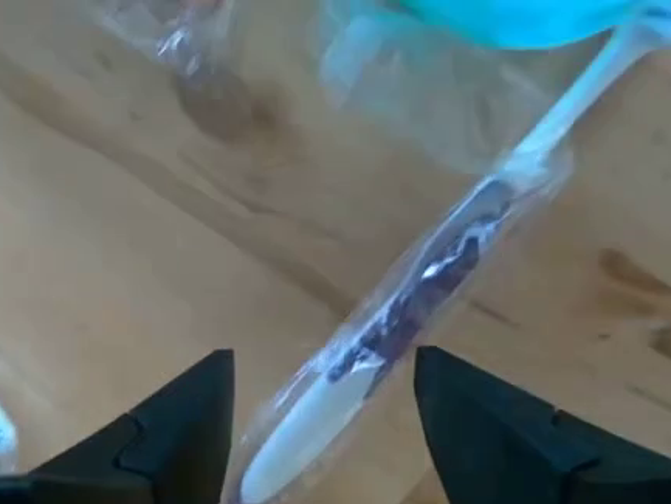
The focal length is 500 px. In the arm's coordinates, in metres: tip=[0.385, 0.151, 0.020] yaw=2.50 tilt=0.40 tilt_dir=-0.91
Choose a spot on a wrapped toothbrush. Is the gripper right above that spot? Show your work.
Wrapped toothbrush: pixel (402, 335)
Spot straight below the gripper: (359, 330)
Error right in the image ≈ 0.011 m
Error up in the image ≈ -0.001 m
Image right, in the arm's axes = (cos(yaw), sin(yaw)) = (cos(2.50), sin(2.50)) = (-0.801, 0.598)
Image up, in the arm's axes = (-sin(yaw), cos(yaw)) = (-0.598, -0.801)
Move = error right × image right + error up × image up = 0.011 × (-0.801, 0.598) + (-0.001) × (-0.598, -0.801) = (-0.008, 0.007) m
New position = tip + move = (0.385, 0.151) + (-0.008, 0.007) = (0.377, 0.158) m
Length of the move = √((-0.008)² + 0.007²) = 0.011 m
Lined up (within 0.02 m)? 0.011 < 0.02, so yes
